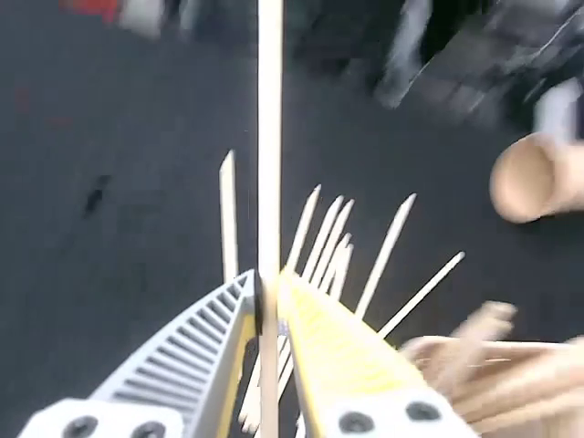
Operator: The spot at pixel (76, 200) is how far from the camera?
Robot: Depth: 0.37 meters.
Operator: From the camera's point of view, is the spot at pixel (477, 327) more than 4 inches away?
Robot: Yes.
